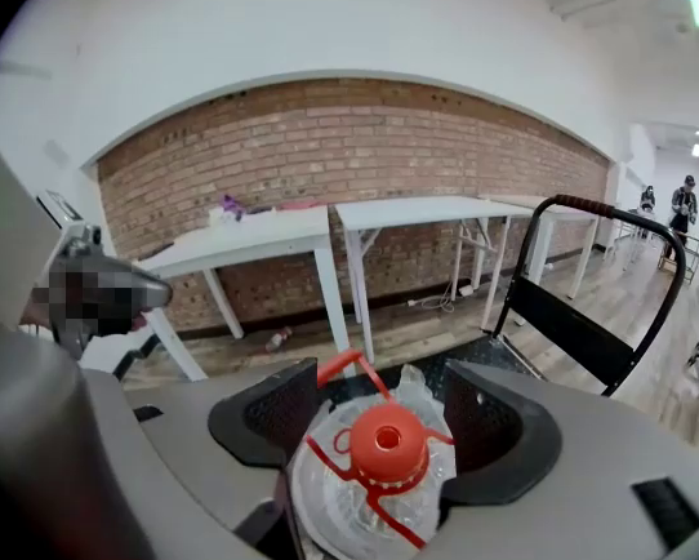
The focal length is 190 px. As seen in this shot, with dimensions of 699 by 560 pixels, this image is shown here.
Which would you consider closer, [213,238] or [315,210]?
[213,238]

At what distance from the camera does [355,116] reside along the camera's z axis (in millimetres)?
849

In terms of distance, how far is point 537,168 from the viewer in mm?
1031

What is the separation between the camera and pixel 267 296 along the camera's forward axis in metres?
1.26

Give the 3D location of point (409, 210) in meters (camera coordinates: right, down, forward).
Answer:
(0.218, -0.256, 0.668)

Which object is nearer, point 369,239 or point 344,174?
point 369,239

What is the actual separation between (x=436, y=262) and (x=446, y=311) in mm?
359

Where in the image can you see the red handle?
(343, 361)

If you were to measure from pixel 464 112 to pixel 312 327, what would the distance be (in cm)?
175.3

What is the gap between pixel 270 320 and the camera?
1.33 metres

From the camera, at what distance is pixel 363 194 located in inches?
41.21

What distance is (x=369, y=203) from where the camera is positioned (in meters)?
0.98

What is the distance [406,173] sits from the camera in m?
1.01

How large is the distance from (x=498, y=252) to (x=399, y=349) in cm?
74.7

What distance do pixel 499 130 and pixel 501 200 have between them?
58.8 centimetres

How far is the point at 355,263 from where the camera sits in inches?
28.39

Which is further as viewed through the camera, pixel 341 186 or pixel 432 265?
pixel 432 265

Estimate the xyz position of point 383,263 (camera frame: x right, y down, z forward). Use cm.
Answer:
(22.4, -10.6, 125.7)
